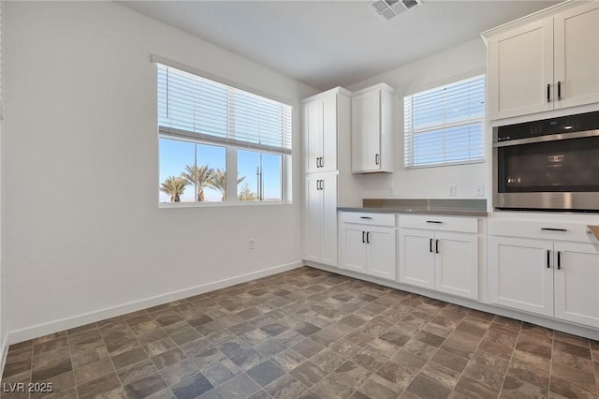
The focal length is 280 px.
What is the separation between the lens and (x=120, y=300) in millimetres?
2467

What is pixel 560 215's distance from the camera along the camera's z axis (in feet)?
6.98

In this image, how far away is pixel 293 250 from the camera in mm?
3982

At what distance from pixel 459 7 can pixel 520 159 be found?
4.81ft

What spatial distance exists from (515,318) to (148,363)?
9.41 feet

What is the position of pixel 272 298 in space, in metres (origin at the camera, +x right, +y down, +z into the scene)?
(-0.28, 1.03, 2.87)

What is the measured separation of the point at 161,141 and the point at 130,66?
0.70 meters

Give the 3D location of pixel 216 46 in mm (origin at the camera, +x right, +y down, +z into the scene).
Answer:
(-934, -1725, 3113)

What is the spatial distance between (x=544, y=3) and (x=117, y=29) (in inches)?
147

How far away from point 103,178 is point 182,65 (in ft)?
4.53

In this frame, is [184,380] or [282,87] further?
[282,87]

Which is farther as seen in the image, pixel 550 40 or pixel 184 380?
pixel 550 40

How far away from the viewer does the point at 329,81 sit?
407 cm

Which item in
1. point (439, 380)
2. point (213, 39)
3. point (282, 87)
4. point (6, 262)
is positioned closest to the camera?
point (439, 380)

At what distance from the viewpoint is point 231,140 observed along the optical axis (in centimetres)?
328

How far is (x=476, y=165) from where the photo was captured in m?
3.04

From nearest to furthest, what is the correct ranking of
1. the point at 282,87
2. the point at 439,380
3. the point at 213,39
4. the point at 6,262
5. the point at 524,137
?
the point at 439,380 < the point at 6,262 < the point at 524,137 < the point at 213,39 < the point at 282,87

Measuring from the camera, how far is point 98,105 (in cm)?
235

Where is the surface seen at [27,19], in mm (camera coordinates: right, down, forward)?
(-2025, -1342, 2057)

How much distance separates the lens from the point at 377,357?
5.91 ft

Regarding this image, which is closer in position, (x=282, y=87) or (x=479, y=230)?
(x=479, y=230)

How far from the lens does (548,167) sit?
2.22m

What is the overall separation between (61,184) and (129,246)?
72 centimetres
